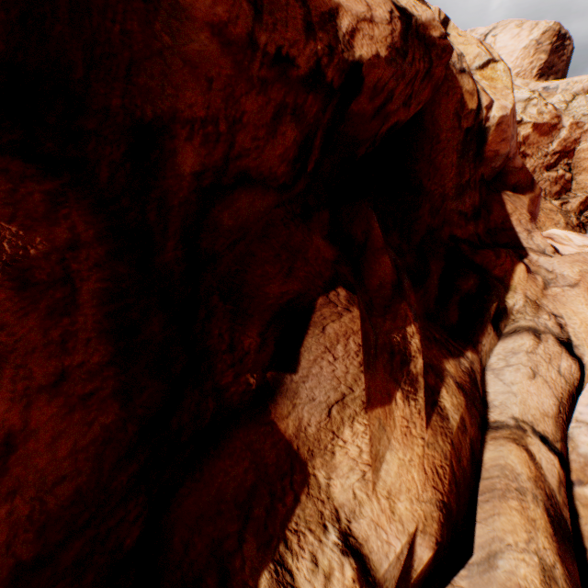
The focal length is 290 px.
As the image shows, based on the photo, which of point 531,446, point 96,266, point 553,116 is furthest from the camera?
point 553,116

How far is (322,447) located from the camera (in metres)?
3.40

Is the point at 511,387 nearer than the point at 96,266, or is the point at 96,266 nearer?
the point at 96,266

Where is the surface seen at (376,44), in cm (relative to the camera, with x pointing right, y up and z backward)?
(107, 323, -381)

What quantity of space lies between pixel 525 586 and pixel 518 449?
1.70 meters

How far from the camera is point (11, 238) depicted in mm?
2016

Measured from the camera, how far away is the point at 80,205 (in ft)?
8.32

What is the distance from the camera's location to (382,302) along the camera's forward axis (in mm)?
4457

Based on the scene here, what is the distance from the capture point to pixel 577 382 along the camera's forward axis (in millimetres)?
5812

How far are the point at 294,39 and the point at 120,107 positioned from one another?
1899 millimetres

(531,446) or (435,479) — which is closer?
(435,479)

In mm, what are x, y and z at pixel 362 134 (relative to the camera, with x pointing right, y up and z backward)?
(1038, 2417, -4457)

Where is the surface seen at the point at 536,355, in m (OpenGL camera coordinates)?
(4.79, -1.21, -5.81)

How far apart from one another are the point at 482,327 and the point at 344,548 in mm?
4931

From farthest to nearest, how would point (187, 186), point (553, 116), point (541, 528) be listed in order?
point (553, 116) > point (541, 528) > point (187, 186)

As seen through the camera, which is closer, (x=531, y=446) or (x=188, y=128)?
(x=188, y=128)

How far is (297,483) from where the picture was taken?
3.20 m

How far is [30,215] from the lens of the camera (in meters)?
2.17

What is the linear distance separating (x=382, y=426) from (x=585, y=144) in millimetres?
27416

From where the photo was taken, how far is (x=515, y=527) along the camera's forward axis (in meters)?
3.80

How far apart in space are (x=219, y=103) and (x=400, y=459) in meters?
4.51

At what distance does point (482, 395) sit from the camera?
218 inches

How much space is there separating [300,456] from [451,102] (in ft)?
28.9
